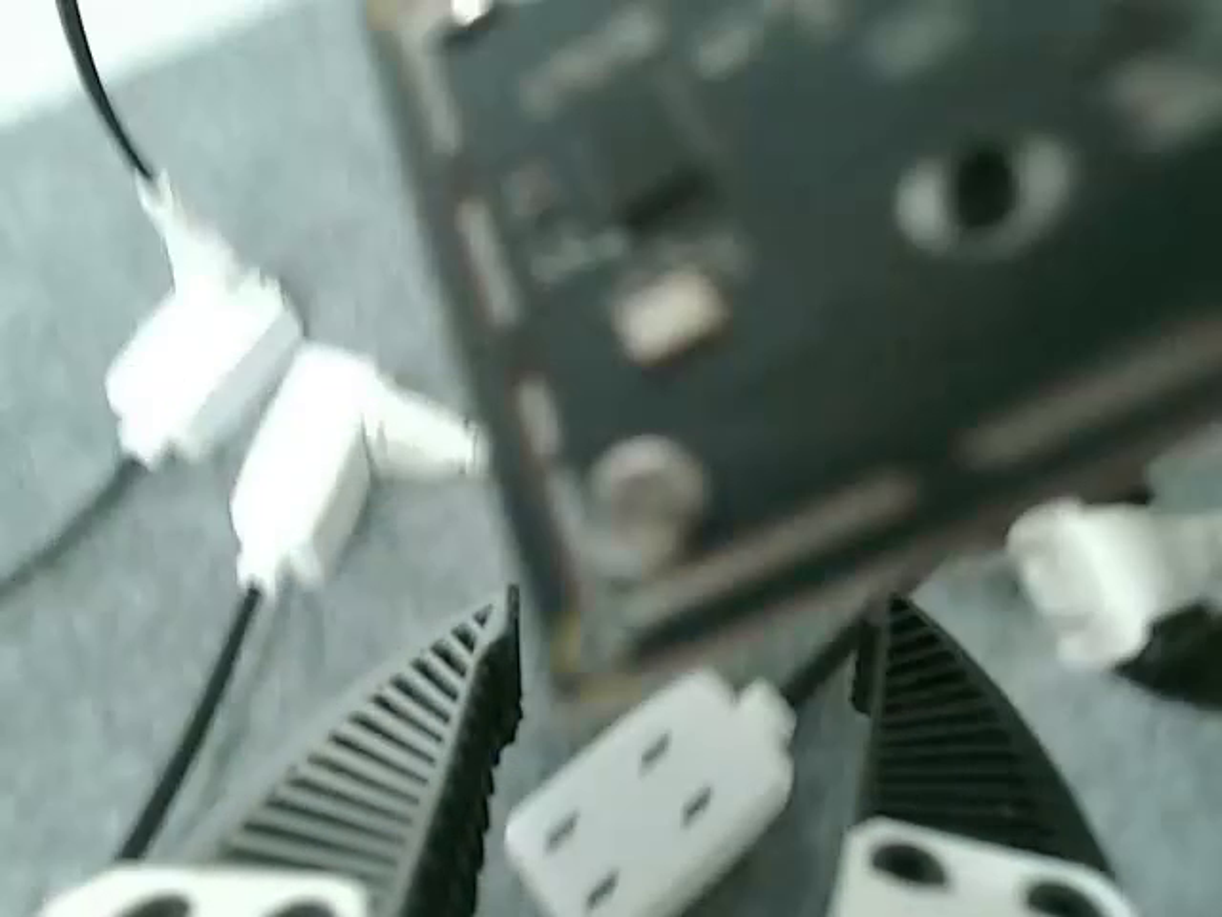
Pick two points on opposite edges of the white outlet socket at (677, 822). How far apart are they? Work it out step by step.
Physical span: about 3.2 cm
Edge pixels: (604, 734), (721, 875)
Span in pixels = sqrt((721 - 604)^2 + (875 - 734)^2) = 183 px
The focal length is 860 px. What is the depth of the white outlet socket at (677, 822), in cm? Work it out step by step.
Depth = focal length * physical span / span in pixels = 860 * 3.2 / 183 = 15.0 cm
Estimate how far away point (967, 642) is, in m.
0.185
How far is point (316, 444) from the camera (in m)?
0.201
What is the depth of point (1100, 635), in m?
0.137
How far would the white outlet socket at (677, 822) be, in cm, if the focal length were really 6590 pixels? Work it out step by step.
Depth = focal length * physical span / span in pixels = 6590 * 3.2 / 183 = 115.2 cm
